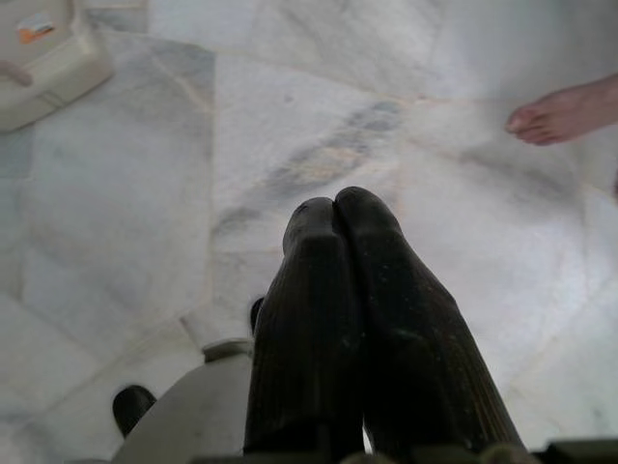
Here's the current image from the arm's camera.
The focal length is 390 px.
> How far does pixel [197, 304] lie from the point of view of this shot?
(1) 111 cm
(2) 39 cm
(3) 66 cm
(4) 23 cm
3
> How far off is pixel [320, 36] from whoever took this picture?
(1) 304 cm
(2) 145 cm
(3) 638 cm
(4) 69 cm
4
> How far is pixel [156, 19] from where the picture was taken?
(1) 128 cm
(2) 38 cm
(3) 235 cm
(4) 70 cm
4
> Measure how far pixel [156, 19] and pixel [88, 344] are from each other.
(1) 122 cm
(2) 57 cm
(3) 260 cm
2
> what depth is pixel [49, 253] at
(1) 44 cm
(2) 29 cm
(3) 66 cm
3
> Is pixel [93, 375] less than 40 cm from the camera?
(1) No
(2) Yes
1
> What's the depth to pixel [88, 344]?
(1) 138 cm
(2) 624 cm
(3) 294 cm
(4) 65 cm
4
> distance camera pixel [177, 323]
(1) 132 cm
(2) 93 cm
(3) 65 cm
3
